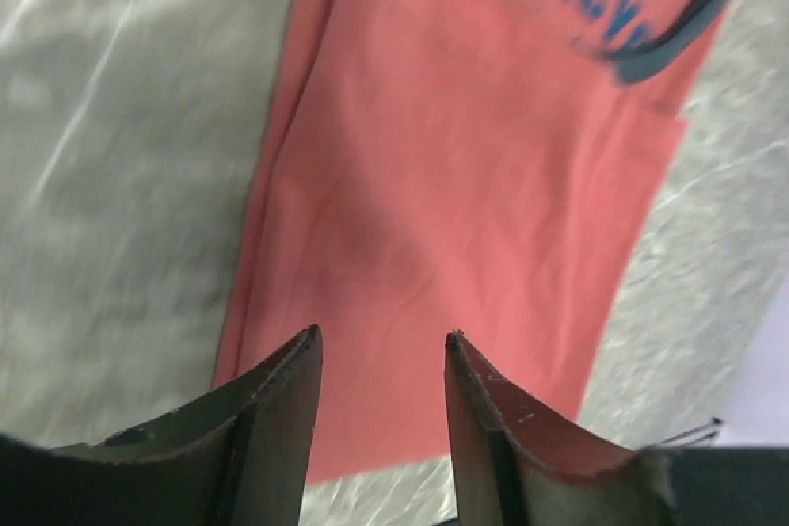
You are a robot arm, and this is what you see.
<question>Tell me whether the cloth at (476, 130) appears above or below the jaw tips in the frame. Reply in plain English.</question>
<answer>The cloth at (476, 130) appears above the jaw tips in the frame.</answer>
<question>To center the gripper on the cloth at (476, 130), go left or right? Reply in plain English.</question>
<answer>Right.</answer>
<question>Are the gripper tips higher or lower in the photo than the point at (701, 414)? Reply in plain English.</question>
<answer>In the photo, the gripper tips appear higher than the point at (701, 414).</answer>
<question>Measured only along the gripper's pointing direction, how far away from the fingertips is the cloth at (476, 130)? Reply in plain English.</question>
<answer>Estimated 0.115 meters.</answer>
